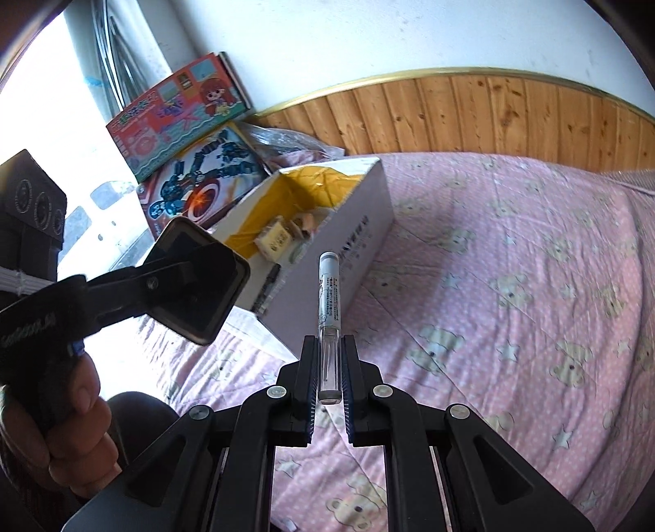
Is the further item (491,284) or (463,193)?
(463,193)

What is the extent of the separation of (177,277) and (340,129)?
2.444 feet

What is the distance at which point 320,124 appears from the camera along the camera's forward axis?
68.9 centimetres

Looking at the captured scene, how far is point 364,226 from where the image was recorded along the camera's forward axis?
13.03 inches

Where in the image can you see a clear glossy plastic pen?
(328,310)

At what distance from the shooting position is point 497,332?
0.765 feet

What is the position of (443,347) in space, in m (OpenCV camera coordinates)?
(0.127, 0.077, 0.250)

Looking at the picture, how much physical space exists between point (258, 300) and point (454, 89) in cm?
63.2

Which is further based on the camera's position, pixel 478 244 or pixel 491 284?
pixel 478 244

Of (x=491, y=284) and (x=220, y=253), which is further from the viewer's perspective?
(x=491, y=284)

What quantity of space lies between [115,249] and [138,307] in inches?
182.12

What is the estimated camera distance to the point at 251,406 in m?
0.069

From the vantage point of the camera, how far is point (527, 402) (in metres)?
0.167

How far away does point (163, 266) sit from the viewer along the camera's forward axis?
0.086 m

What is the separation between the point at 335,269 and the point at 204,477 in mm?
118

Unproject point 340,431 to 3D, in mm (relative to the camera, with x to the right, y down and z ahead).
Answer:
(14, 159, 226)

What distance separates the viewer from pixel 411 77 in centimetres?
44.5

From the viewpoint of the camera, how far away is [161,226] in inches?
26.41
